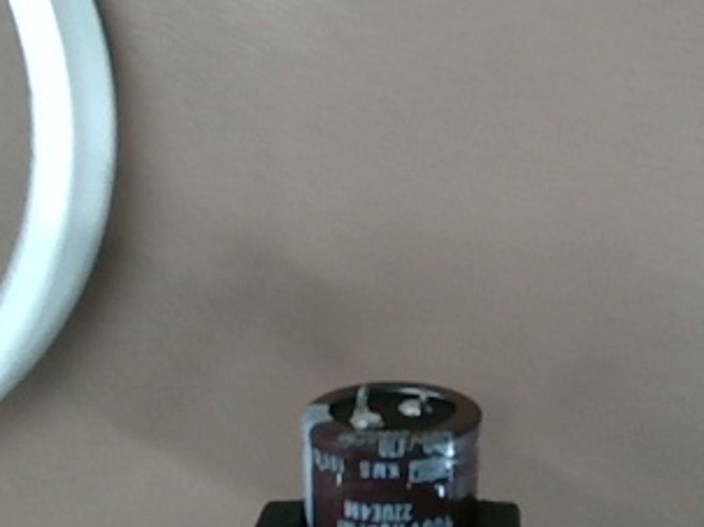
[INFO] real distance the spot at pixel (370,472) to the spot at pixel (537,293): 0.072 meters.
[INFO] real distance the spot at pixel (500,323) to the white curved clamp at (42,145): 0.100 meters.
[INFO] real distance the dark brown electrolytic capacitor at (391,493) to the spot at pixel (430,449): 0.009 meters.
[INFO] real distance the spot at pixel (665,407) to the spot at pixel (73,219): 0.132 meters.
[INFO] depth of the white curved clamp at (42,145): 0.174 meters.
[INFO] the spot at pixel (537,293) z distance from camera: 0.195 meters.
[INFO] the dark brown electrolytic capacitor at (391,493) z distance from camera: 0.139 meters.
[INFO] the spot at pixel (500,323) distance to camera: 0.197 meters.
